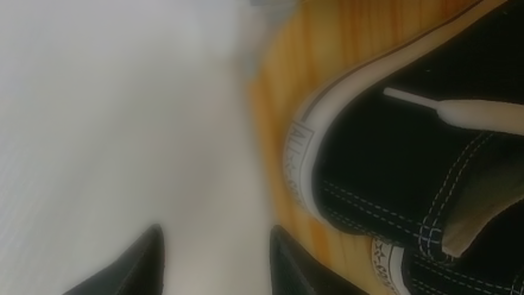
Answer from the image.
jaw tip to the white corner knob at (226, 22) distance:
87 millimeters
